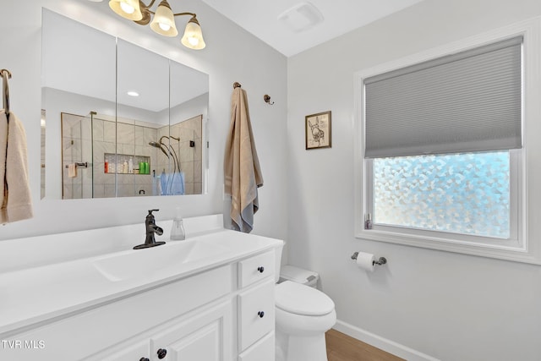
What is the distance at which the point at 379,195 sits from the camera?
6.12 ft

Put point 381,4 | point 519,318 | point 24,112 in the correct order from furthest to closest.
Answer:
point 381,4 > point 519,318 > point 24,112

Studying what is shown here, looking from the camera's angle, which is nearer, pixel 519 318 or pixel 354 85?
pixel 519 318

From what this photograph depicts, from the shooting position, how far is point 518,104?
133 centimetres

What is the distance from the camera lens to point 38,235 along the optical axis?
3.27ft

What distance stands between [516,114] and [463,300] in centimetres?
112

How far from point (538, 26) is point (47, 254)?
258cm

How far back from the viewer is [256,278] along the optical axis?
115cm

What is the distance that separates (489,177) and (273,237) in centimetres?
157

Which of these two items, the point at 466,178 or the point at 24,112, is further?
the point at 466,178

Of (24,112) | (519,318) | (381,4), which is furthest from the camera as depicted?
(381,4)

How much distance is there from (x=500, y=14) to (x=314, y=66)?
3.89 ft

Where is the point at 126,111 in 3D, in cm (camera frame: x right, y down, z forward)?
(-76, -37, 126)

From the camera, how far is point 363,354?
5.57 ft

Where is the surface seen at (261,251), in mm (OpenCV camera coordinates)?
(-43, 347, 1173)

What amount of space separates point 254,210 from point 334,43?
1.54 meters

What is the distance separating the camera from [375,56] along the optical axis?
1.80 m

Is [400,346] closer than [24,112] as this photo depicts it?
No

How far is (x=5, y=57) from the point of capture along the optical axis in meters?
0.94

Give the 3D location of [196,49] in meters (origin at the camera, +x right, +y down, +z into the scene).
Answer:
(-0.47, -0.83, 1.51)

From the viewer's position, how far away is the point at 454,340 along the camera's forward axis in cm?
148

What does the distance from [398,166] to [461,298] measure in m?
0.90

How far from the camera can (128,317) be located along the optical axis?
0.73 m
